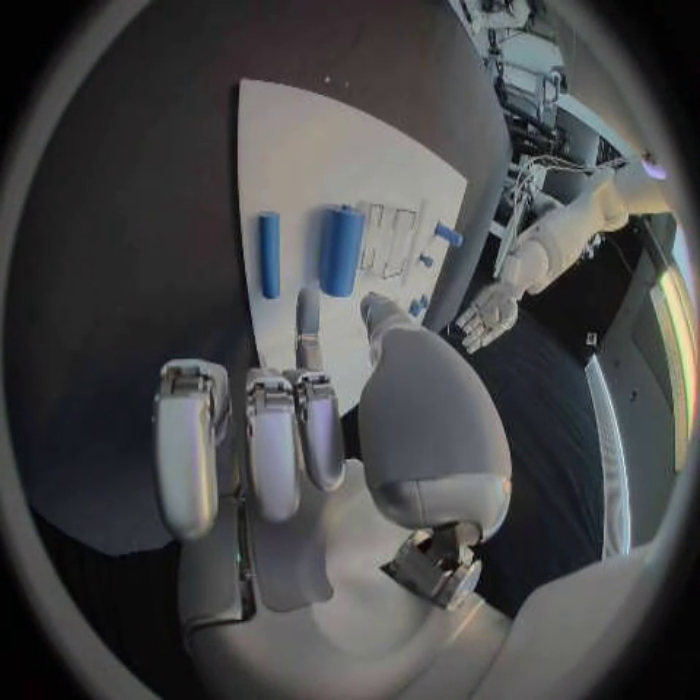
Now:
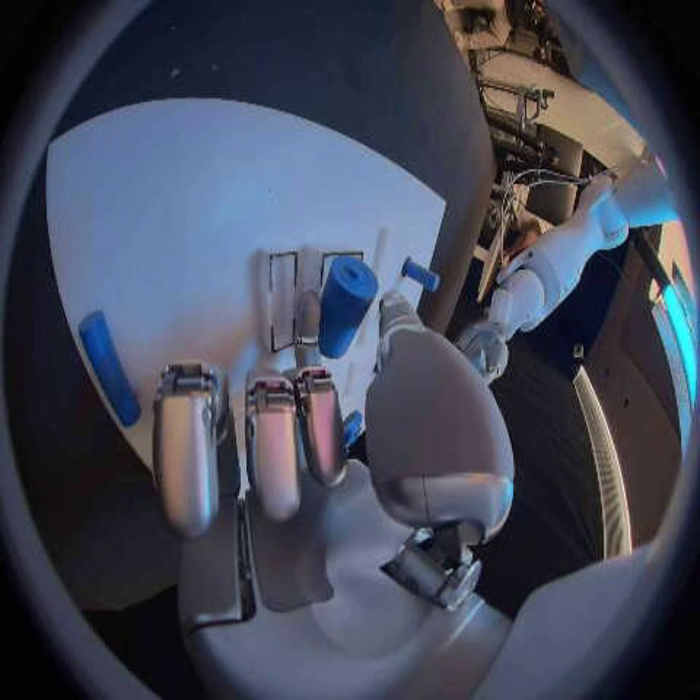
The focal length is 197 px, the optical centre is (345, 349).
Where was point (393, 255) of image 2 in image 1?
[428, 219]
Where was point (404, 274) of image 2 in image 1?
[436, 234]
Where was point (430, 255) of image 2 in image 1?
[455, 220]
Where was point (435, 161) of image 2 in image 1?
[459, 148]
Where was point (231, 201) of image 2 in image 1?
[349, 168]
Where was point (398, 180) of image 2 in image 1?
[435, 163]
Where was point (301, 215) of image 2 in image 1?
[381, 183]
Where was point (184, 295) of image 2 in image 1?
[317, 218]
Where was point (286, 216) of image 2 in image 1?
[374, 182]
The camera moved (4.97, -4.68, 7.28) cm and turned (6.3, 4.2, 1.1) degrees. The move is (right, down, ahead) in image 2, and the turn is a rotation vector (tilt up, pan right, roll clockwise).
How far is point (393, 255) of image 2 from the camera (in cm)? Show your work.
Match in image 1: (428, 219)
Lens distortion: too large to triangulate
Estimated depth ≈ 20.3 cm
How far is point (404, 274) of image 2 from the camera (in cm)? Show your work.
Match in image 1: (436, 234)
Lens distortion: too large to triangulate
Estimated depth ≈ 22.9 cm
